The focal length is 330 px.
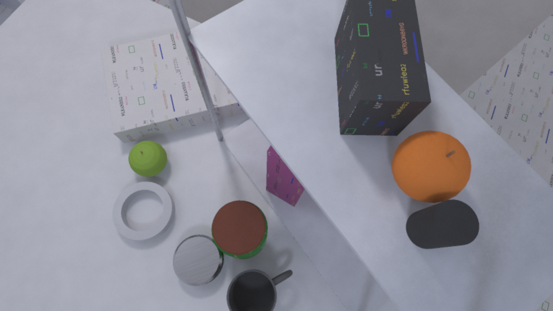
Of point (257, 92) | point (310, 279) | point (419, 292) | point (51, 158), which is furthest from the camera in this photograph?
point (51, 158)

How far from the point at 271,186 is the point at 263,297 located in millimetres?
195

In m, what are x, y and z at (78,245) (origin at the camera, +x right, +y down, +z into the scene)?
(-0.362, 0.165, 0.600)

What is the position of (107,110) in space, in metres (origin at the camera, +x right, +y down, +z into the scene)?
(-0.355, -0.094, 0.688)

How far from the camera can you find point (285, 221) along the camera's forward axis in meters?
0.619

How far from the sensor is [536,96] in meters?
1.724

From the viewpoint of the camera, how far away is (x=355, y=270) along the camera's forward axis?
1.954 feet

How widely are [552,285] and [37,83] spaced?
2.963 feet

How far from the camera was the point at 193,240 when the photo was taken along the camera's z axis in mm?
576

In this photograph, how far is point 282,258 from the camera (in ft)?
1.987

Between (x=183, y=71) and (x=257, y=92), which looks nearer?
(x=257, y=92)

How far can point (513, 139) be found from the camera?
1640mm

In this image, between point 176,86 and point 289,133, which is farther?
point 176,86

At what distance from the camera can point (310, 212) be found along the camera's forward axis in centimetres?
62.7

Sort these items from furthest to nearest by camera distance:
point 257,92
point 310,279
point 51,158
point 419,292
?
point 51,158
point 310,279
point 257,92
point 419,292

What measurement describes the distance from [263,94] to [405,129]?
152 mm

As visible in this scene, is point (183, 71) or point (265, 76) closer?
point (265, 76)

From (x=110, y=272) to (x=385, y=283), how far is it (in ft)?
1.646

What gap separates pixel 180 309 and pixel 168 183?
22.9cm

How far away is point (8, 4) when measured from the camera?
1736 mm

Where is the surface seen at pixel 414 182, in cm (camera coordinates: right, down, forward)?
(11.6, 2.3, 27.7)

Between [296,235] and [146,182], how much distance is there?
0.298 m

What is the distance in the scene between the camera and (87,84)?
0.706 metres
